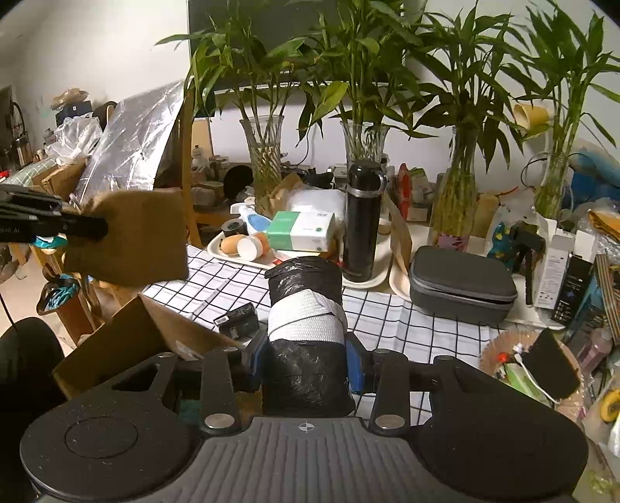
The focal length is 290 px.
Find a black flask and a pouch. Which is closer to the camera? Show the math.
Black flask: pixel (362, 221), depth ~ 51.1 cm
Pouch: pixel (132, 236), depth ~ 21.0 cm
Depths: 21.0 < 51.1
Answer: pouch
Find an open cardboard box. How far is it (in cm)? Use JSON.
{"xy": [132, 341], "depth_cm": 32.2}
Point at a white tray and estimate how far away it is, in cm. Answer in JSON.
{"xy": [229, 257], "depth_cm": 66.5}
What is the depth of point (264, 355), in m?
0.112
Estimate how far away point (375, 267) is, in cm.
61.5
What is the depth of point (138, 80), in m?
1.179
